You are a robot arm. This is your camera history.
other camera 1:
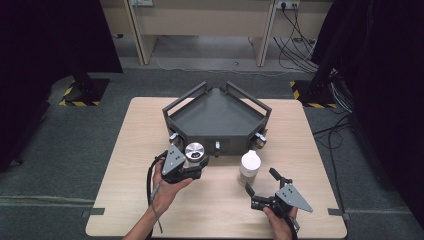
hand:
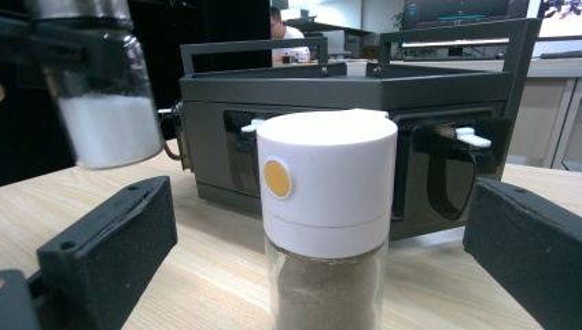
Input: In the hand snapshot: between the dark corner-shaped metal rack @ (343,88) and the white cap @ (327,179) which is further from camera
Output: the dark corner-shaped metal rack
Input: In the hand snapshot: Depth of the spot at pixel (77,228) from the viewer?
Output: about 6.1 centimetres
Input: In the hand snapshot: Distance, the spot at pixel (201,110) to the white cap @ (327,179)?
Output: about 26.0 centimetres
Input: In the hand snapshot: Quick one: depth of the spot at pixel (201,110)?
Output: about 34.0 centimetres
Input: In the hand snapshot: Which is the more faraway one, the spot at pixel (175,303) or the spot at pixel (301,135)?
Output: the spot at pixel (175,303)
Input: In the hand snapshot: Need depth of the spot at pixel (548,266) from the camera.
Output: about 6.9 centimetres
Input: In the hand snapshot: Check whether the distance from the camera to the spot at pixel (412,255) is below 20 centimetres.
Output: no
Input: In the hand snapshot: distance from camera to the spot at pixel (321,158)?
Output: about 11.4 centimetres
